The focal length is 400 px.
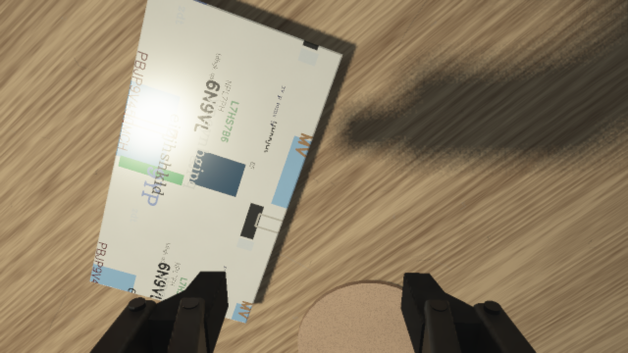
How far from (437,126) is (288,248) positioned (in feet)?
0.425

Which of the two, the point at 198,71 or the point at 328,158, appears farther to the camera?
the point at 328,158

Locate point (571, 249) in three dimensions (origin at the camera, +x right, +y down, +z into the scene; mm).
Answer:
(185, 53, 285)

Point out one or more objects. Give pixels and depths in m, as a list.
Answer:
- coaster [355,321]: 0.295 m
- box [208,151]: 0.232 m

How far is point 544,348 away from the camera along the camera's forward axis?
1.029 feet

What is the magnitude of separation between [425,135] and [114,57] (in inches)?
7.71

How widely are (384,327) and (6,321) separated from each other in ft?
0.913

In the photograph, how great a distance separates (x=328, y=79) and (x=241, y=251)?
12.0cm

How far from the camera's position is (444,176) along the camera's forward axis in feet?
0.868

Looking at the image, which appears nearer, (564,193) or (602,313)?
(564,193)

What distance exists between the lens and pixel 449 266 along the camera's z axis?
0.941 ft

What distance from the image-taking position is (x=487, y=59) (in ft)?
0.791

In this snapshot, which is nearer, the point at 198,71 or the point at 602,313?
the point at 198,71

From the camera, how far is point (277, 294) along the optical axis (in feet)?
0.953

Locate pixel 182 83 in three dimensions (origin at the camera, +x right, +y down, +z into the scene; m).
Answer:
(-0.073, -0.051, 0.219)

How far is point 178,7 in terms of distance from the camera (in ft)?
0.678

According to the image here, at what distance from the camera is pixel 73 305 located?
288 mm

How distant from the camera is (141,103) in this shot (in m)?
0.222
